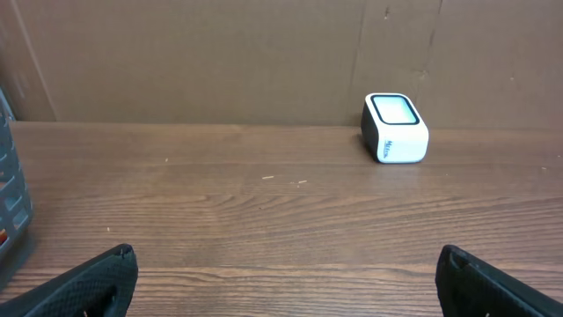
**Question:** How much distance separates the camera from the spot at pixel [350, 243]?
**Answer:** 331 millimeters

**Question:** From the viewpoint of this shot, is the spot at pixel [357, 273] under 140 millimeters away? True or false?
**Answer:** false

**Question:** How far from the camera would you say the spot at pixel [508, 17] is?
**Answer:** 539 millimeters

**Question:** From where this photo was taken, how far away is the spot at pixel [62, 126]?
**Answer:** 579 millimeters

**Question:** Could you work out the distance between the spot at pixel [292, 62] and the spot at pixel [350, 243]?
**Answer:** 378 millimeters

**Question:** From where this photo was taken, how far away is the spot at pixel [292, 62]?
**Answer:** 568 millimeters

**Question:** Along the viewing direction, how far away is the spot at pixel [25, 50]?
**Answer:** 550 millimeters

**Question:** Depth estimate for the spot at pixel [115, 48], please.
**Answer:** 549 millimeters

